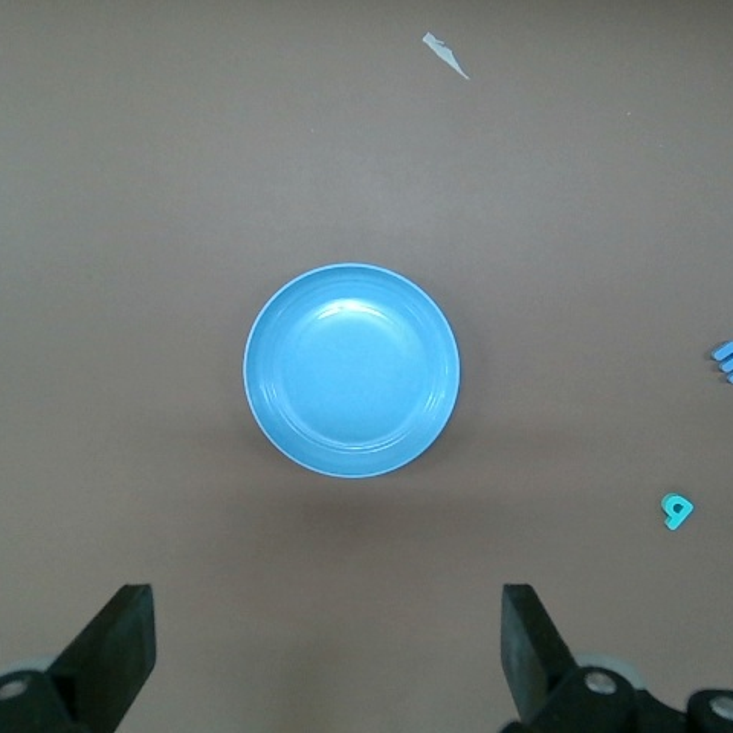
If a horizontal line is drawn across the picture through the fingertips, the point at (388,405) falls above it.
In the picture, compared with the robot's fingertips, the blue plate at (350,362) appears higher.
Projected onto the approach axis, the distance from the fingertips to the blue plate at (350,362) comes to 16 inches.
